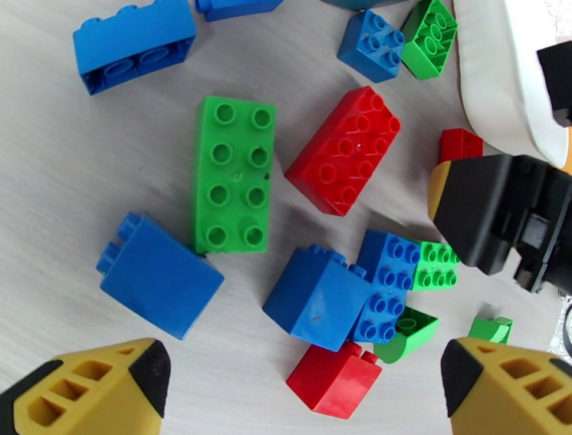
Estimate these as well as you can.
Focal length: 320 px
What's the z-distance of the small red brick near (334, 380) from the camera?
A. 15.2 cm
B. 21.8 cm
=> A
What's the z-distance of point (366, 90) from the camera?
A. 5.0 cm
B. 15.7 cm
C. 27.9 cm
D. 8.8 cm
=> B
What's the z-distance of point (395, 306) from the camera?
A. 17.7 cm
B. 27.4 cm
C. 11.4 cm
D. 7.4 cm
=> A
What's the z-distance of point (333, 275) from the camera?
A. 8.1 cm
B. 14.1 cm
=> B
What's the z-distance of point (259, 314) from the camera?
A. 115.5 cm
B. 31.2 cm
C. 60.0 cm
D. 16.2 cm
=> D
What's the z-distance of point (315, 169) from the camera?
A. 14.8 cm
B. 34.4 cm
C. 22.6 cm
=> A
